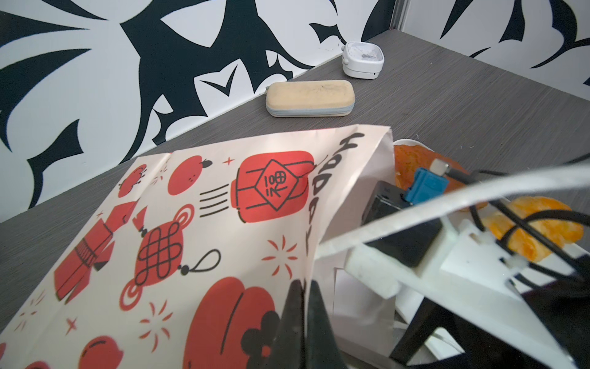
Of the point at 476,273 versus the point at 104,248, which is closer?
the point at 476,273

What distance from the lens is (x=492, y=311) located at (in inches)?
3.61

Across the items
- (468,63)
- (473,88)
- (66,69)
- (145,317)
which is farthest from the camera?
(468,63)

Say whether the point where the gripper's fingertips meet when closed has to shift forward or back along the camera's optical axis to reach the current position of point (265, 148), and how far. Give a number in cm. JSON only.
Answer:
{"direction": "forward", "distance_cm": 7.9}

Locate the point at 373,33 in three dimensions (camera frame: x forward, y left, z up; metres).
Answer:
(0.650, -0.224, 0.421)

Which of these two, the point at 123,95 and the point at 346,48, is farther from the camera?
the point at 346,48

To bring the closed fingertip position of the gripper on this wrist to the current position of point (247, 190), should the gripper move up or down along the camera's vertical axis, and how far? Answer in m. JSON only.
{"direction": "up", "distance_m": 0.041}

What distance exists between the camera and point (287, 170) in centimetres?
15.3

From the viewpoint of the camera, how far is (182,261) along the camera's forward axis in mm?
149

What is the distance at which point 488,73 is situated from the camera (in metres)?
0.48

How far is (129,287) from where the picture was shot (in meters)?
0.16

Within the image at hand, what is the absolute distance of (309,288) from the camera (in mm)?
84

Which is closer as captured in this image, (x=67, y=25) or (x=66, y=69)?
(x=67, y=25)

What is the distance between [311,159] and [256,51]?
0.41m

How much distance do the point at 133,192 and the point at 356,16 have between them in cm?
64.9

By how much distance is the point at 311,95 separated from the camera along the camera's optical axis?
1.305ft

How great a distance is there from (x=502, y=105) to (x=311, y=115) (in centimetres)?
38.8

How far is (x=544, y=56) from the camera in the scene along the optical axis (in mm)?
471

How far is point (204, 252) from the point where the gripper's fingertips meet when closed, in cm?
8.5

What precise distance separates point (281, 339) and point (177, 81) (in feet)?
1.51

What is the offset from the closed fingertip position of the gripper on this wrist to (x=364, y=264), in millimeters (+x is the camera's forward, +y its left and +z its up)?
(5, -31, 11)

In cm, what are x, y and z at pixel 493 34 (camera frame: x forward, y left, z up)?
(52.0, -48.5, 33.6)

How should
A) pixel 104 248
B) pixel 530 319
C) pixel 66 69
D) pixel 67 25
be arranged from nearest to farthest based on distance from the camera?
pixel 530 319 → pixel 104 248 → pixel 67 25 → pixel 66 69

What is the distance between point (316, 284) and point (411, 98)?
1.536ft

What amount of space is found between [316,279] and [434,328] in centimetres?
12.8

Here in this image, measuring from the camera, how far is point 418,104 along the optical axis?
1.423 feet

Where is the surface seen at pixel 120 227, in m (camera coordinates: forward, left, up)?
(0.203, 0.179, -0.047)
